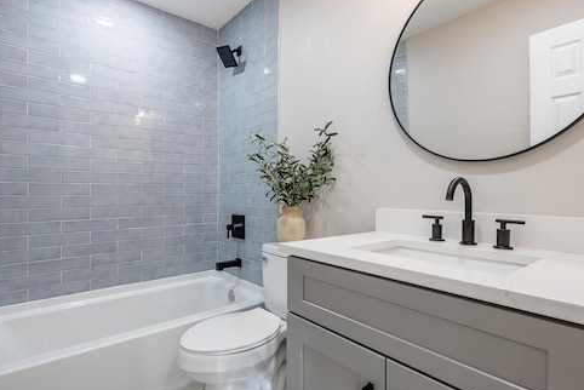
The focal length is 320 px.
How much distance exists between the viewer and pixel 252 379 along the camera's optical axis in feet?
5.18

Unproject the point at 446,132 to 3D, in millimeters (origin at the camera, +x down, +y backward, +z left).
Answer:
(-253, -1286, -622)

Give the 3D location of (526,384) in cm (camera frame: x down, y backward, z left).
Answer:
(36, -62, -44)

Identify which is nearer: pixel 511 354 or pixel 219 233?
pixel 511 354

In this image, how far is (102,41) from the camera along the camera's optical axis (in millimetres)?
2144

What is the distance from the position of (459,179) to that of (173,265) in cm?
214

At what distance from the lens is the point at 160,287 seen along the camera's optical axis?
7.74ft

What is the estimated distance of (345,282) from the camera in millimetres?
952

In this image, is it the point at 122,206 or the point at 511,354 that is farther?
the point at 122,206

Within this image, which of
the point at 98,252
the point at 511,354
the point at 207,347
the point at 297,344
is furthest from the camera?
the point at 98,252

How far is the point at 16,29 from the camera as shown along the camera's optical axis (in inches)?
73.1

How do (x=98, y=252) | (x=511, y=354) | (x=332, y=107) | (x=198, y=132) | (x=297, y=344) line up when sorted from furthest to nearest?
(x=198, y=132), (x=98, y=252), (x=332, y=107), (x=297, y=344), (x=511, y=354)

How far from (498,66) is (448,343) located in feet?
3.23

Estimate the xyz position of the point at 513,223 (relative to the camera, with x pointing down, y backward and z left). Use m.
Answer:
(0.09, -1.05, -0.72)

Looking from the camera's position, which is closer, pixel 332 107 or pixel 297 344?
pixel 297 344

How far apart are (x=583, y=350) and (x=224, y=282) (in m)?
2.25

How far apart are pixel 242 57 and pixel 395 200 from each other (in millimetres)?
1706

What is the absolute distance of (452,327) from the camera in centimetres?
72

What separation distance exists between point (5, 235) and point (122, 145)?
0.87 m

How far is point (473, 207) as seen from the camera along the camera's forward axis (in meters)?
1.21

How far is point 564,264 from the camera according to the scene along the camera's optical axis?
0.84m

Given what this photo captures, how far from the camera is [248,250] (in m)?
2.39

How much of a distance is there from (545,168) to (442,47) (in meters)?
0.61
